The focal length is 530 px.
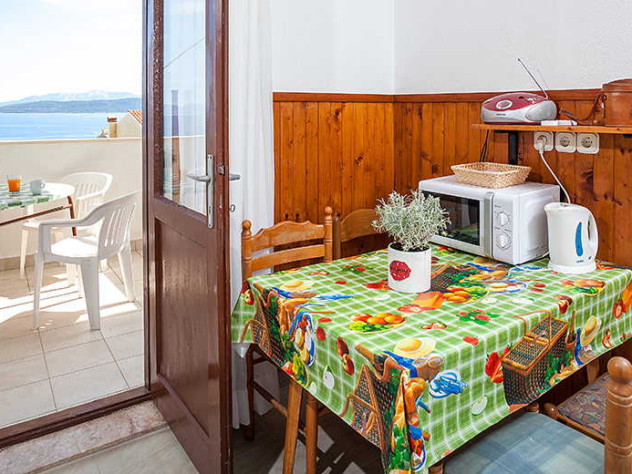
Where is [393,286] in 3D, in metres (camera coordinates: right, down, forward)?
(0.24, 0.16, 1.65)

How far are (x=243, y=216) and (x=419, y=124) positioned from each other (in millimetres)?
1039

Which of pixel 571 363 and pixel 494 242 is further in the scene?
pixel 494 242

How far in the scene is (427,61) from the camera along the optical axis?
2532 mm

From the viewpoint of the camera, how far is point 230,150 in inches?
81.8

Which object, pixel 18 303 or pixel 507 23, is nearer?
pixel 507 23

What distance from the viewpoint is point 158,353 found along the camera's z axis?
2.30m

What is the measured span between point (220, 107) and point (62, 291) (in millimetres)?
2987

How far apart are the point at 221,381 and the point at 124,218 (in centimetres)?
204

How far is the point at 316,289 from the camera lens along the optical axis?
5.54 ft

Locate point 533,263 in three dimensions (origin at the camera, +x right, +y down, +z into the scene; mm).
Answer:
(775, 96, 1878)

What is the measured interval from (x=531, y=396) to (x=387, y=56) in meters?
1.89

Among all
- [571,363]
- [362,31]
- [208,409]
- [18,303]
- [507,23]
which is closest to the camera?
[571,363]

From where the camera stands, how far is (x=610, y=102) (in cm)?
170

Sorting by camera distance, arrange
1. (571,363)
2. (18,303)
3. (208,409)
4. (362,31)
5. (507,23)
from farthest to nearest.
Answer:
(18,303) → (362,31) → (507,23) → (208,409) → (571,363)

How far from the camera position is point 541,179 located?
211cm

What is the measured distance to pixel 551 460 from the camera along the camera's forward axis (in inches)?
50.0

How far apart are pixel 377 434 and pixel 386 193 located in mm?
1723

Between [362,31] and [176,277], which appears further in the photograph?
[362,31]

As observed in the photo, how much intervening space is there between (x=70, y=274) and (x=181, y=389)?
2.50 m

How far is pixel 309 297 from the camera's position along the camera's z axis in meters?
1.61

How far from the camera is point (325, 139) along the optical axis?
2.54m

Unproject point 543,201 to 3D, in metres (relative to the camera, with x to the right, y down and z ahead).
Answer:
(0.82, -0.13, 1.89)
